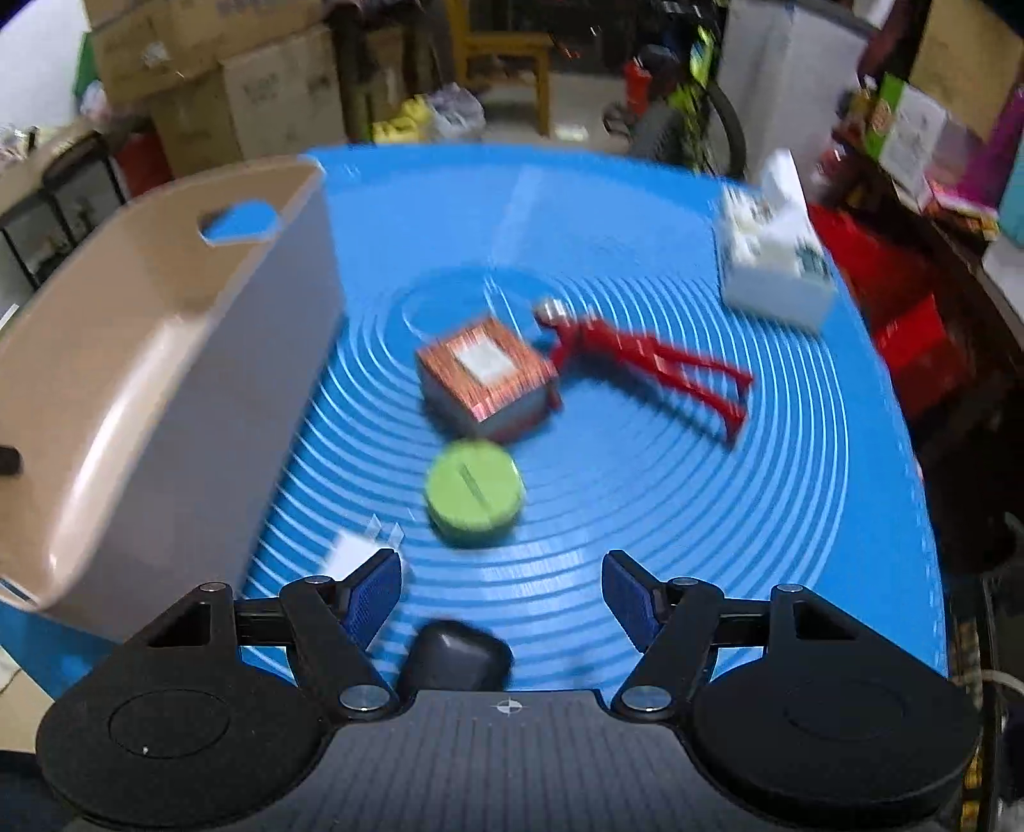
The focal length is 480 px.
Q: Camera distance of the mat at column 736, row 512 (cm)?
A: approx. 23.5 cm
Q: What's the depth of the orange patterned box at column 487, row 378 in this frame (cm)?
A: approx. 24.0 cm
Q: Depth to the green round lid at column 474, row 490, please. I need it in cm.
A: approx. 22.4 cm
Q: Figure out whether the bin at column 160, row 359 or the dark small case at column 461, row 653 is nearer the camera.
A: the dark small case
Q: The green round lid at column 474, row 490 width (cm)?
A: approx. 4.6 cm
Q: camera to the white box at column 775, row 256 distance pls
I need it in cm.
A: approx. 29.1 cm
